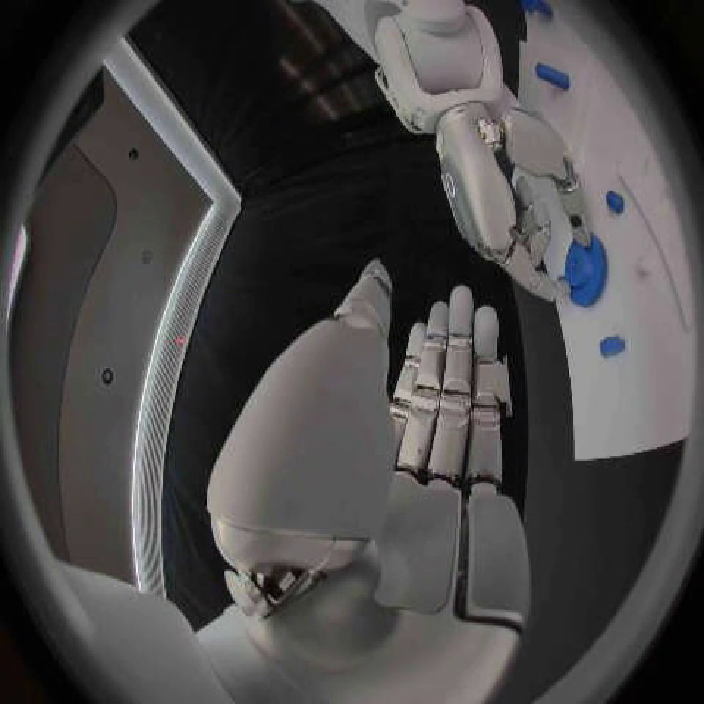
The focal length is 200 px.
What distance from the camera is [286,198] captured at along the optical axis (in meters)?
1.175

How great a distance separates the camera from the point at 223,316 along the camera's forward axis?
105.4 cm

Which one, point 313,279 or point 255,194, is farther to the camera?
point 255,194

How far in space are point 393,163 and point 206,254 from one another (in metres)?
1.425

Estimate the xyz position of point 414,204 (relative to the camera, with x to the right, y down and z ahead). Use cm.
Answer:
(26.5, -53.4, 79.4)

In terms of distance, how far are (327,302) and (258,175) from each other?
1.213 metres

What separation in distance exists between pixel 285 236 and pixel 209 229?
76.9 cm

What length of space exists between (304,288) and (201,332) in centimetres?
84.6

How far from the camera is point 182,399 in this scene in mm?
1003

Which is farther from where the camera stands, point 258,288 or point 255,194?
point 255,194

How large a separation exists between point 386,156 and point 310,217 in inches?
21.65

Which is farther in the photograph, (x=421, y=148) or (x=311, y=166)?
(x=311, y=166)

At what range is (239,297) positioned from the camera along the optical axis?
41.05 inches

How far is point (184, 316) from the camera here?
3.668ft

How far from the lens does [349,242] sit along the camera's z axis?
86.4cm

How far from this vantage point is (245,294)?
3.380 ft

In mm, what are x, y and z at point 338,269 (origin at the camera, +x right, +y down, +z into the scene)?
(-77, -286, 842)

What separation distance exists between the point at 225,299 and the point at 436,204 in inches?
49.78

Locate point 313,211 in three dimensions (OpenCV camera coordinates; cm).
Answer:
(-24.5, -64.0, 102.8)

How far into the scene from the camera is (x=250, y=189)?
1.326m

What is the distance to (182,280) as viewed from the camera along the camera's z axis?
1072 mm
